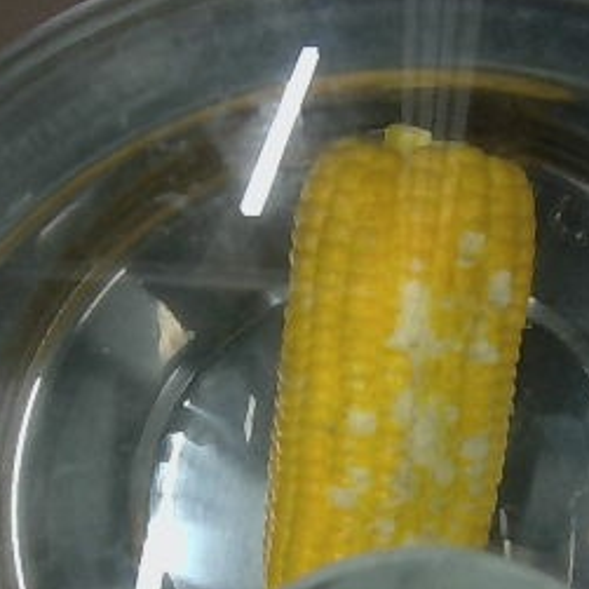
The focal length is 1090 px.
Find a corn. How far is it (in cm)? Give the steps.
Position in the image: (414, 245)
Edges: (283, 353), (512, 379)
Size in pixels = sqrt((512 - 283)^2 + (379 - 353)^2) = 230 px
True size ≈ 4.8 cm
Distance from the camera = focal length * true size / size in pixels = 1090 * 4.8 / 230 = 22.7 cm
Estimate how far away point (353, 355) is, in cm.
21.9
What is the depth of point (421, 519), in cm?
22.3
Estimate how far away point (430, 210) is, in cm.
21.3
